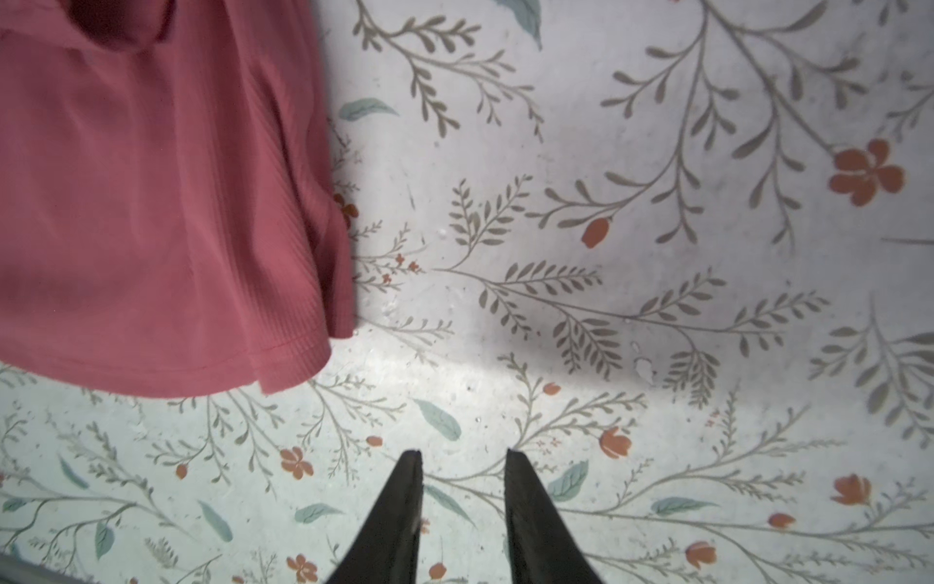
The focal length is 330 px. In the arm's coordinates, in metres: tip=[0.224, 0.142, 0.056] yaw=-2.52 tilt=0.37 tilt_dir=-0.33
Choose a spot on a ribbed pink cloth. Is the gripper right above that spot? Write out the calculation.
Ribbed pink cloth: pixel (176, 272)
Going straight down, the gripper lands at: (485, 392)
Gap right in the picture ≈ -0.144 m
Gap up in the picture ≈ 0.046 m
Picture right, in the arm's axes = (cos(yaw), sin(yaw)) = (cos(-2.52), sin(-2.52)) = (-0.813, -0.582)
Picture up, in the arm's axes = (-sin(yaw), cos(yaw)) = (0.582, -0.813)
Move = gap right × picture right + gap up × picture up = -0.144 × (-0.813, -0.582) + 0.046 × (0.582, -0.813) = (0.144, 0.046) m
Target = tip + move = (0.224, 0.142) + (0.144, 0.046) = (0.368, 0.188) m
Distance to move = √(0.144² + 0.046²) = 0.151 m
Lined up (within 0.02 m)? 0.151 ≥ 0.02, so no
